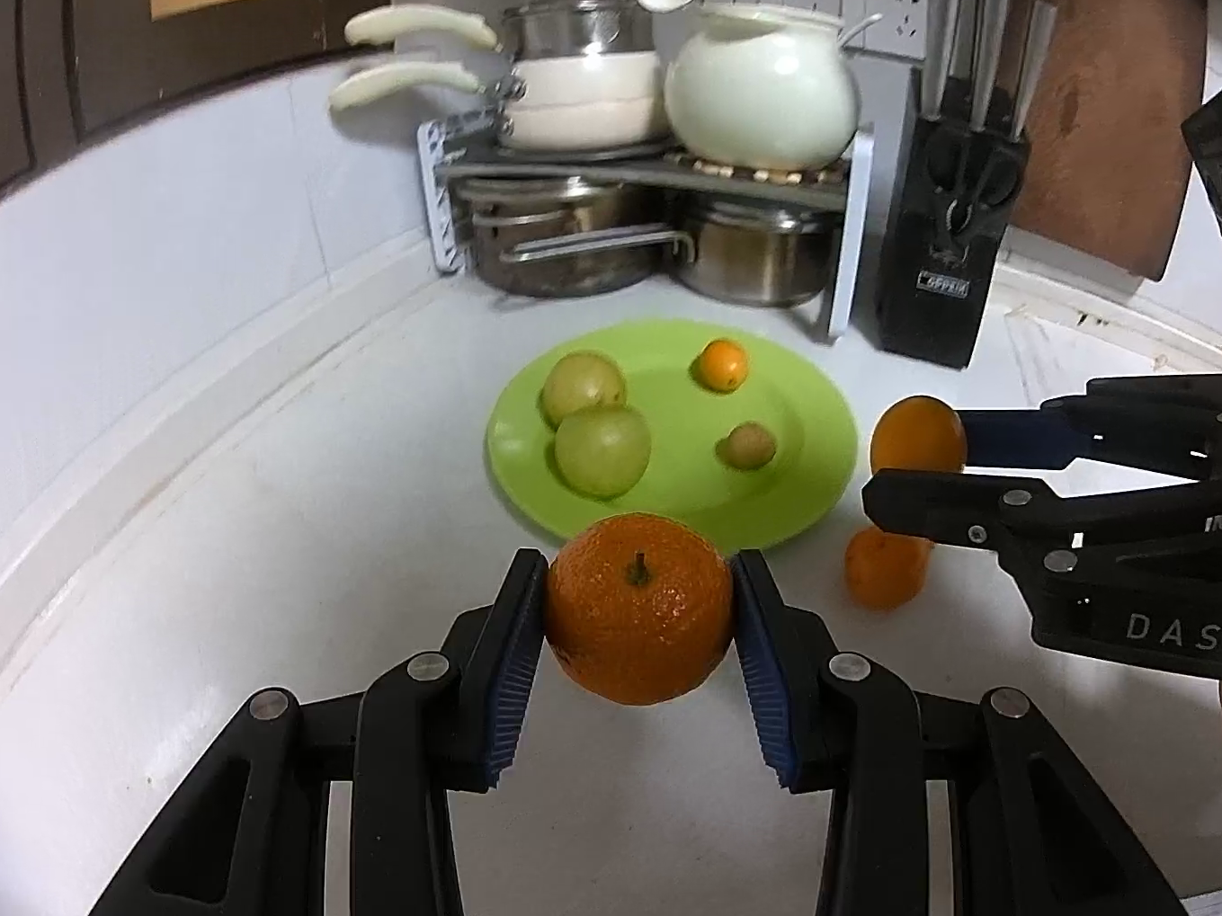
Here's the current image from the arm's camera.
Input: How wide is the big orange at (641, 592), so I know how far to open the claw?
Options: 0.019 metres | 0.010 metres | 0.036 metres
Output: 0.036 metres
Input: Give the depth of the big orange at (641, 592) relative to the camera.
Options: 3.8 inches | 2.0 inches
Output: 3.8 inches
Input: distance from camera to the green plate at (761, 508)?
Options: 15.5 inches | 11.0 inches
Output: 11.0 inches
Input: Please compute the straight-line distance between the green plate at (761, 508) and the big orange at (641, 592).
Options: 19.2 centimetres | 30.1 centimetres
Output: 19.2 centimetres
